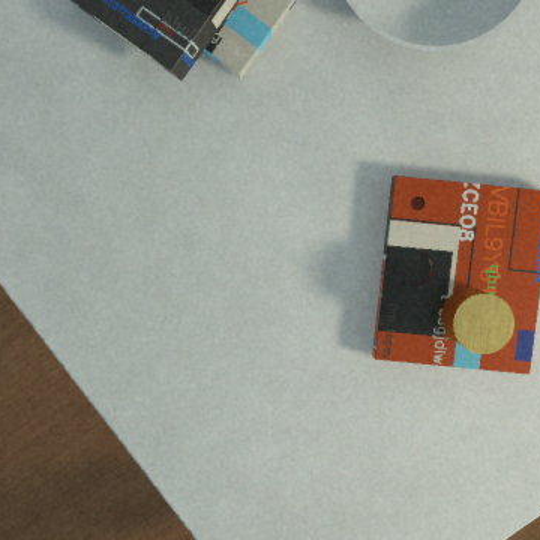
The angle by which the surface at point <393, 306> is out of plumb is 90°.
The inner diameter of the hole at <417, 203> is 0.9 centimetres.
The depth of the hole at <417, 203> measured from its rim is 0.5 centimetres.
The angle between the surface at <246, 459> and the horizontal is 0°.
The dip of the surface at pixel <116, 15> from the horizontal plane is 12°.
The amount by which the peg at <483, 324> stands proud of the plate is 3.2 centimetres.
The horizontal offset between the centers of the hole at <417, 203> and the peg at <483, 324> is 8.1 centimetres.
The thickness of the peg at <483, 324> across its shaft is 3.7 centimetres.
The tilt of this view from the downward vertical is 5°.
